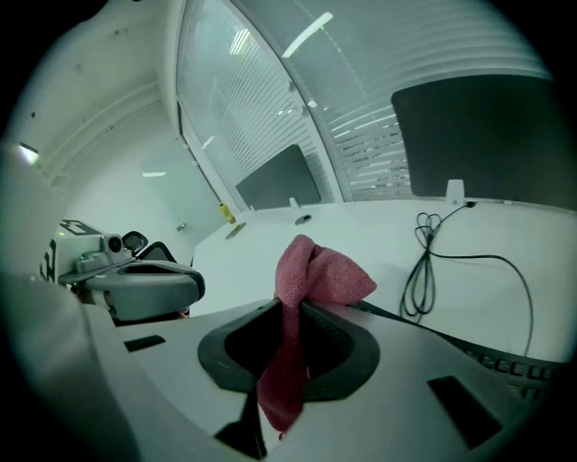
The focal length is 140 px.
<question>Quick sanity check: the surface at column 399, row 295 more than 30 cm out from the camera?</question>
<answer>No</answer>
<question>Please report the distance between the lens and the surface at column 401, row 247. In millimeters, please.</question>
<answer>203 mm</answer>
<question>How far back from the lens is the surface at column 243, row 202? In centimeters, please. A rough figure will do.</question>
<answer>124 cm</answer>
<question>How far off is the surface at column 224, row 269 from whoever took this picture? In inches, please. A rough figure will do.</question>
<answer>18 in</answer>
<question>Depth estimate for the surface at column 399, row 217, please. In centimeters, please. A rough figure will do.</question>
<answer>26 cm</answer>
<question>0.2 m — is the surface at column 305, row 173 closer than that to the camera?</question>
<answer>No</answer>
